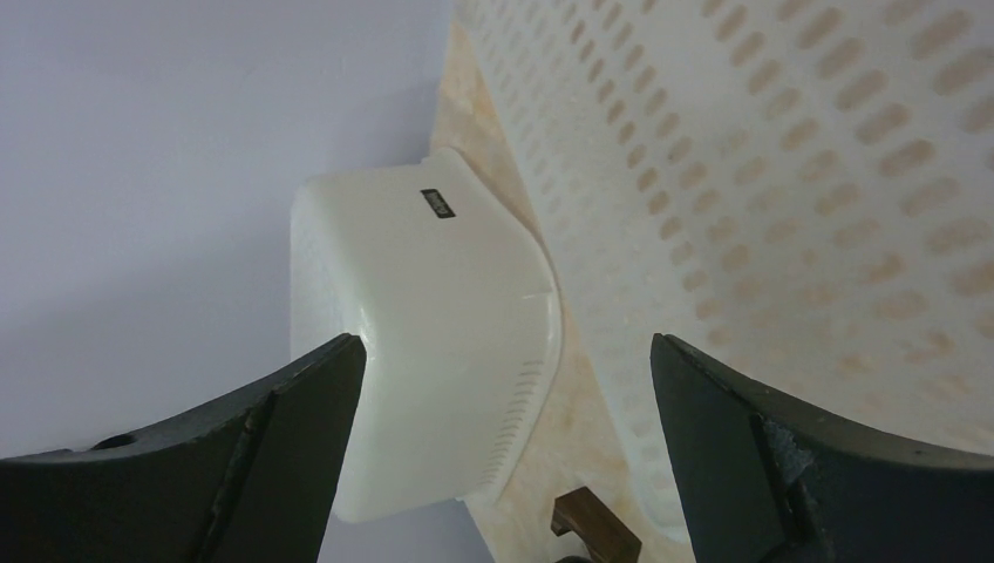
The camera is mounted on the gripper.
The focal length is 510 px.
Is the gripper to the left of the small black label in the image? no
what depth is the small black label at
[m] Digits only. 0.422
